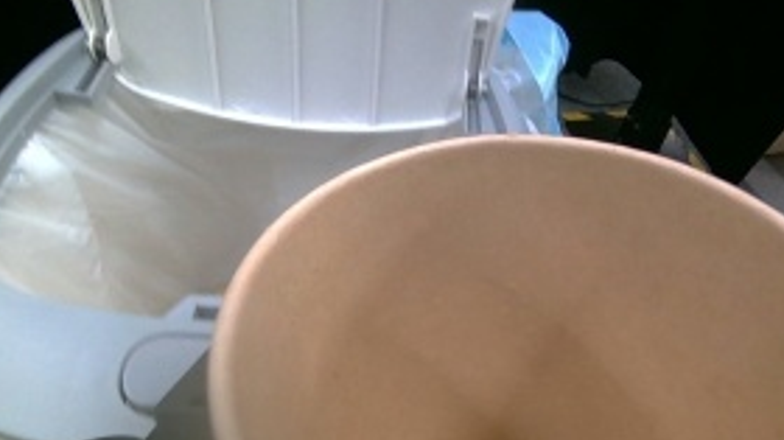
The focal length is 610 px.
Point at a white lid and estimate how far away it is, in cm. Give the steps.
Pixel: (309, 43)
Edge pixels: (91, 43), (497, 43)
Apparent size = 497 − 91 = 406 px
True size ≈ 15.8 cm
Depth = focal length × true size / apparent size = 610 × 15.8 / 406 = 23.7 cm
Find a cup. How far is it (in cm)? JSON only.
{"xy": [561, 410], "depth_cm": 14.8}
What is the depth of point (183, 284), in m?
0.334
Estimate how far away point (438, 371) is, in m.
0.135
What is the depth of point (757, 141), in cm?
132.2
